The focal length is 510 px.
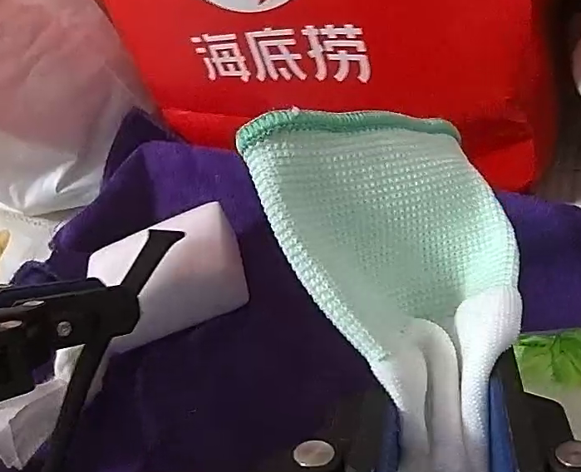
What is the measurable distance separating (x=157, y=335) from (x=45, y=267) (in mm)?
81

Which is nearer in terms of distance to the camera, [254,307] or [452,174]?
[452,174]

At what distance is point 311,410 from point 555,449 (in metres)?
0.140

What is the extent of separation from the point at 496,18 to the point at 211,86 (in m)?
0.153

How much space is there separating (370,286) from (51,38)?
287 millimetres

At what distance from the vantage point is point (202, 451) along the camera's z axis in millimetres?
207

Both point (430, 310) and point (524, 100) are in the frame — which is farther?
point (524, 100)

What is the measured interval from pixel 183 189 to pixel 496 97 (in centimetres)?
18.4

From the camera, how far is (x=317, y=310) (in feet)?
0.761

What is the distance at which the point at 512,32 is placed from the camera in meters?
0.161

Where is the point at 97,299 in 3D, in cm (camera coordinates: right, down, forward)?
(-7.6, 2.4, 18.7)

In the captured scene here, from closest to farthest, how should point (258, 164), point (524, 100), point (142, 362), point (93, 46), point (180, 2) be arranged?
point (258, 164) → point (524, 100) → point (180, 2) → point (142, 362) → point (93, 46)

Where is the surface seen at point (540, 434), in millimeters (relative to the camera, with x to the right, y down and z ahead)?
(42, 36, 77)

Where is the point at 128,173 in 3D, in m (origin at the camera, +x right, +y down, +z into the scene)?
(-0.103, -0.037, 0.308)

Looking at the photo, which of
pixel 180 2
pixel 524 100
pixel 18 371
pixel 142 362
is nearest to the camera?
pixel 18 371

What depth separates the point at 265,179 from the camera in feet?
0.316

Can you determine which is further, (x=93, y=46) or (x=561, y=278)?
(x=93, y=46)

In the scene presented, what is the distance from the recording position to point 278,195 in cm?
9.7

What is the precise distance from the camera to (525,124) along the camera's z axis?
19.0 centimetres

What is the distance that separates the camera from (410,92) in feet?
0.659

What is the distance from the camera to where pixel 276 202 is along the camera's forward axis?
3.82 inches

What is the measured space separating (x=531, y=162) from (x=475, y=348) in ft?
0.431

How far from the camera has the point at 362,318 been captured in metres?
0.100
